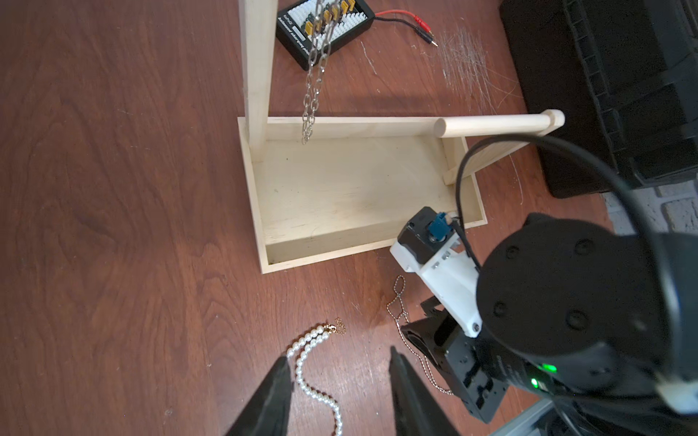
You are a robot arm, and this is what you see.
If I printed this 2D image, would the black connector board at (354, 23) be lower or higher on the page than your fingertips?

higher

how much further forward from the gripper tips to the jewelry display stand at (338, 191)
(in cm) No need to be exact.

approximately 23 centimetres

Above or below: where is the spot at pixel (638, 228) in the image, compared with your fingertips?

above

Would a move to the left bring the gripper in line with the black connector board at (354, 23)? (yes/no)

no

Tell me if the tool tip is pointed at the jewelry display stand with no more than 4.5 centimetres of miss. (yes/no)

yes

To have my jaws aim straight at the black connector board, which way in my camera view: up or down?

up

